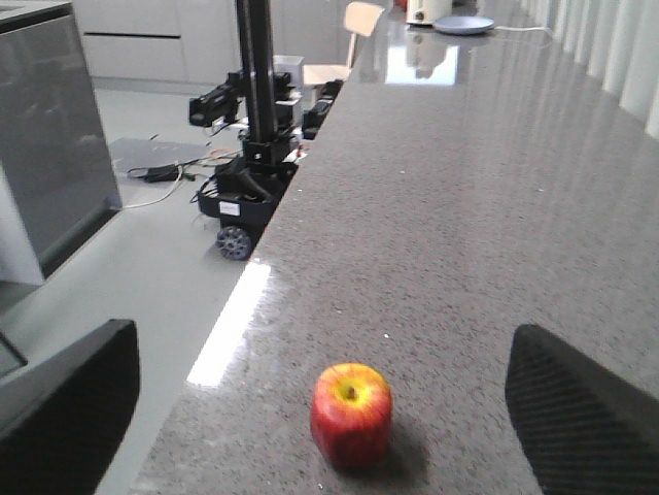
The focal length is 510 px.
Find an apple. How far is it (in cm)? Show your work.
Pixel: (351, 404)
Endpoints: (310, 412), (391, 418)
Apparent span = sqrt((391 - 310)**2 + (418 - 412)**2) = 81 px
Real span ~ 6.0 cm
Distance from the camera = focal length * real span / apparent span = 510 * 6.0 / 81 = 37.8 cm
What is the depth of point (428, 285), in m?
0.61
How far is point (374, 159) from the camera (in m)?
0.94
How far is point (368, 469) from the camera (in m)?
0.40
